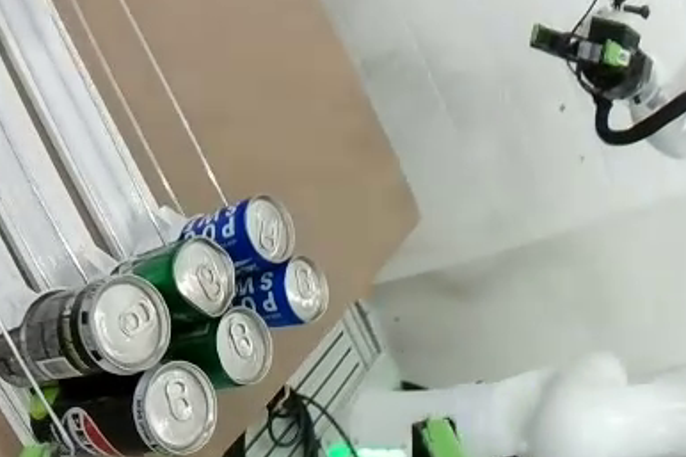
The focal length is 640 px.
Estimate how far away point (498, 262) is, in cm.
191.1
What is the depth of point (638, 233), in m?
1.627
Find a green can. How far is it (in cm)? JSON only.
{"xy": [189, 269], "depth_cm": 39.2}
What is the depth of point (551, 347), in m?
1.899
